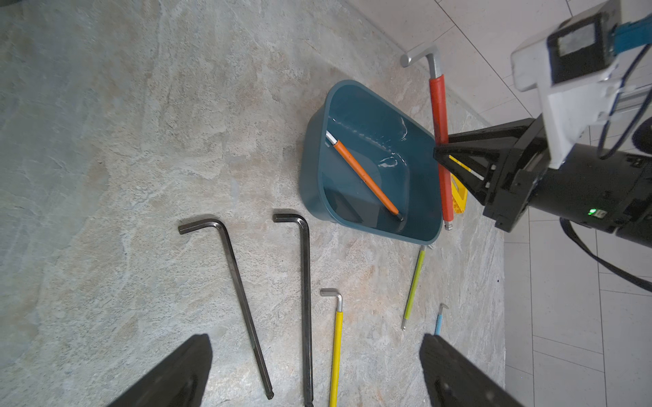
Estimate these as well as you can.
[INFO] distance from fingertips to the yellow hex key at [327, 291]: 0.21 m
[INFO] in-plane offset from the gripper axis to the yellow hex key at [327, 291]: right by 0.01 m and down by 0.13 m
